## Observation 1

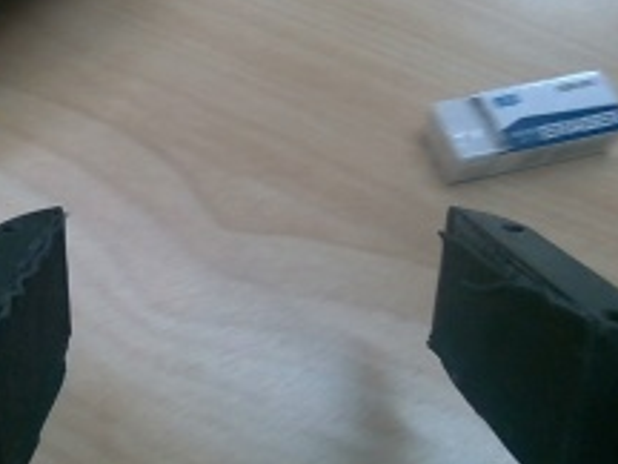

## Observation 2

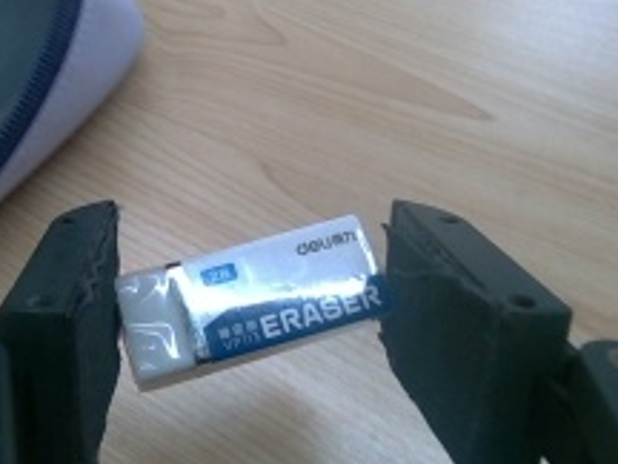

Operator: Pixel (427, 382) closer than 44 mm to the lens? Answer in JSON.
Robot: {"answer": false}
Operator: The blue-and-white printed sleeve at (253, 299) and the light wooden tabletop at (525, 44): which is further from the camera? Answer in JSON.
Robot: {"answer": "light wooden tabletop"}
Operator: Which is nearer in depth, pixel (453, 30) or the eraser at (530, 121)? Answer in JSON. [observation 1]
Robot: {"answer": "eraser at (530, 121)"}
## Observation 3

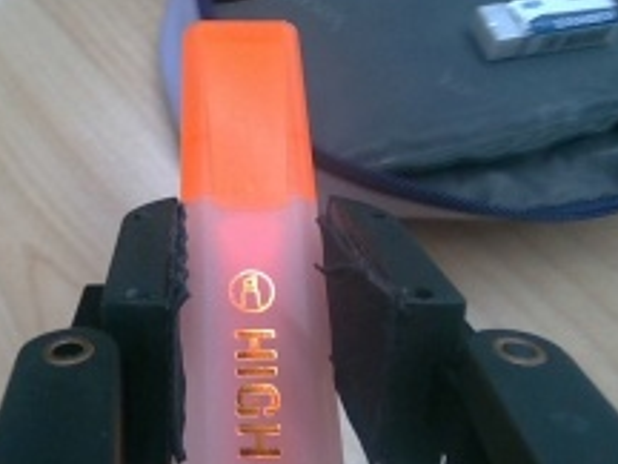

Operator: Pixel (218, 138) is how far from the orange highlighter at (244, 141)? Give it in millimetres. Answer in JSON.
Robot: {"answer_mm": 5}
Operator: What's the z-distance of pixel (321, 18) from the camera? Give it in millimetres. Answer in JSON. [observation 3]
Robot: {"answer_mm": 225}
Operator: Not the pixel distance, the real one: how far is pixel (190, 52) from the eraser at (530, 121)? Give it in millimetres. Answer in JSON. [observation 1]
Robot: {"answer_mm": 87}
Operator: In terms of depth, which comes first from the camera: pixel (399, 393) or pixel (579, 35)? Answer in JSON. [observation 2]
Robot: {"answer": "pixel (399, 393)"}
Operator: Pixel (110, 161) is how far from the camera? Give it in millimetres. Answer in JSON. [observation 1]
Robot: {"answer_mm": 147}
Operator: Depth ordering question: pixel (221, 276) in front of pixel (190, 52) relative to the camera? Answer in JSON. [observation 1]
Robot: {"answer": true}
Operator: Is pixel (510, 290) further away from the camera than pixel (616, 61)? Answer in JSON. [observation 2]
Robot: {"answer": false}
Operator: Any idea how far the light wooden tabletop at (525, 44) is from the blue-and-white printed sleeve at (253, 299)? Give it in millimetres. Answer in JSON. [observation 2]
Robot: {"answer_mm": 172}
